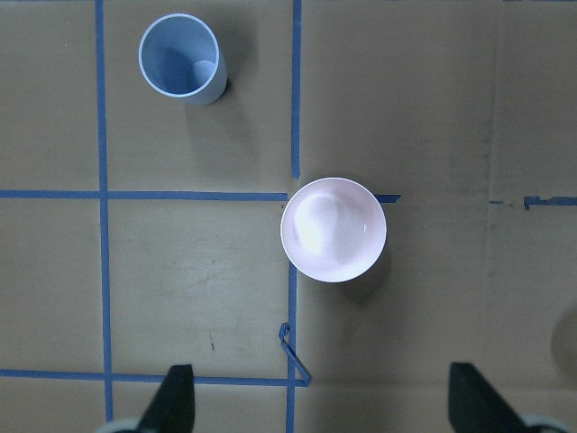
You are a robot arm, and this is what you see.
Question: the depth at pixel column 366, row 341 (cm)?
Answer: Around 52.9 cm.

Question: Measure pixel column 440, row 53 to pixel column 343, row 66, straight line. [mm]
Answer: Estimated: 114 mm.

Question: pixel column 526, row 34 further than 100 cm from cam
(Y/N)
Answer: N.

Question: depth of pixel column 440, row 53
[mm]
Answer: It's roughly 492 mm from the lens.

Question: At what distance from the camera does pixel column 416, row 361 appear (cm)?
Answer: Close to 52.9 cm.

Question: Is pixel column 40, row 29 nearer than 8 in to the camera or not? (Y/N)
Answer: N.

